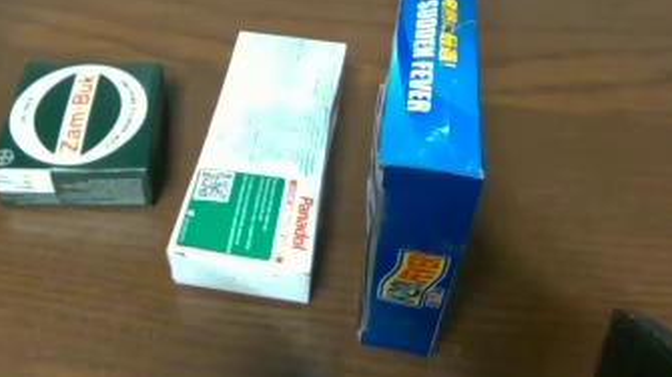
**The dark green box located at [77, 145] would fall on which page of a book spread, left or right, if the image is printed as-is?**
left

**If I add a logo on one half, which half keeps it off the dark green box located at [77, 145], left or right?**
right

